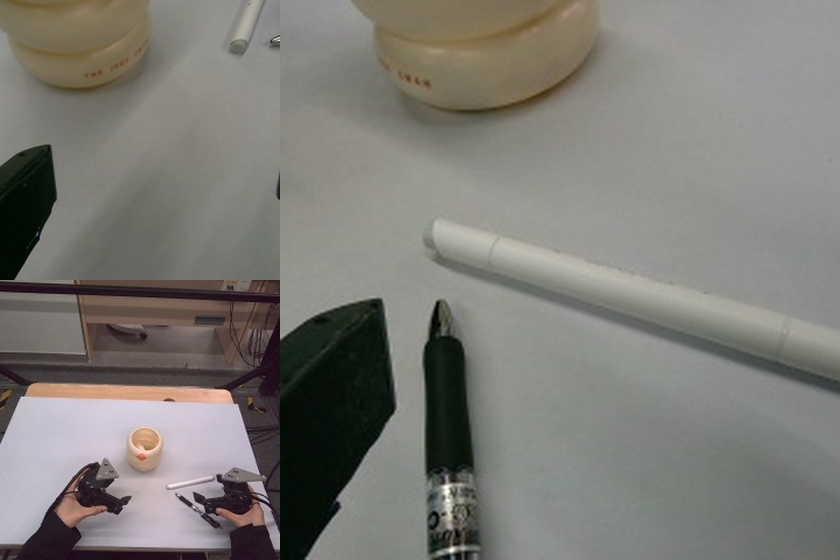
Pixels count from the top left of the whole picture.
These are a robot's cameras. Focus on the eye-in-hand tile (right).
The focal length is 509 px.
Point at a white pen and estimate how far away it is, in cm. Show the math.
Position in the image: (656, 302)
Edges: (651, 323), (663, 283)
Size in the image = sqrt((663 - 651)**2 + (323 - 283)**2) = 42 px
Actual size ~ 1.2 cm
Depth = focal length * actual size / size in the image = 509 * 1.2 / 42 = 14.5 cm
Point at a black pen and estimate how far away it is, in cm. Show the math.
Position in the image: (446, 444)
Edges: (426, 431), (471, 430)
Size in the image = sqrt((471 - 426)**2 + (431 - 430)**2) = 45 px
Actual size ~ 1.1 cm
Depth = focal length * actual size / size in the image = 509 * 1.1 / 45 = 12.4 cm
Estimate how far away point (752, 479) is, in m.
0.122
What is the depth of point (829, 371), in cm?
13.0
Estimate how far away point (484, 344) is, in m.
0.154
